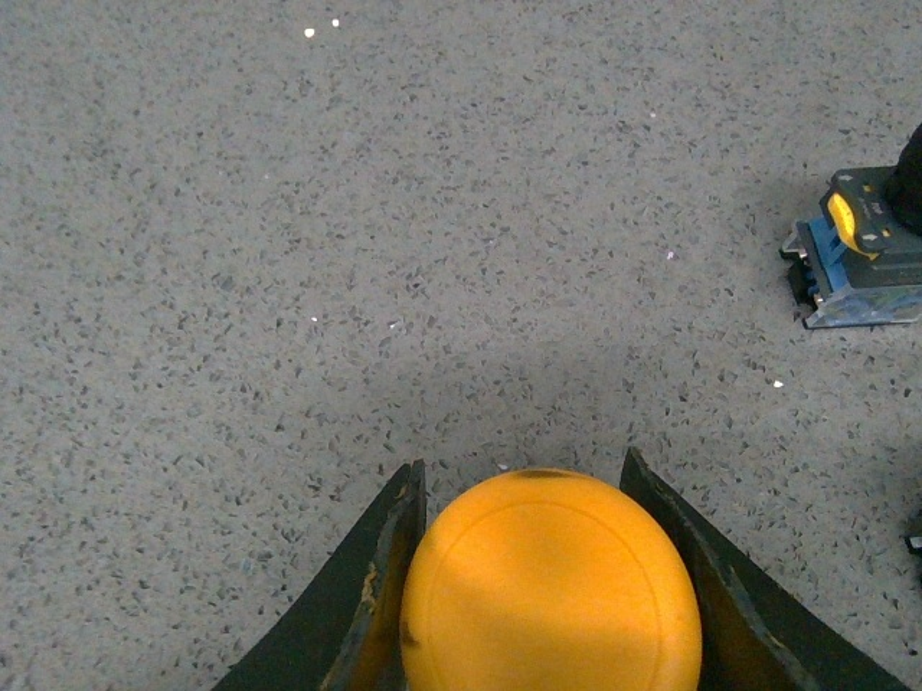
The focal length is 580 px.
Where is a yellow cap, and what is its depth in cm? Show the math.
Location: (549, 583)
Edge pixels: (408, 580), (689, 580)
Size in the image = 689 - 408 = 281 px
True size ≈ 3.6 cm
Distance = focal length * true size / size in the image = 580 * 3.6 / 281 = 7.4 cm
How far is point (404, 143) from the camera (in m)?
0.208
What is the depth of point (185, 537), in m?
0.152
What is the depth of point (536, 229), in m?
0.189
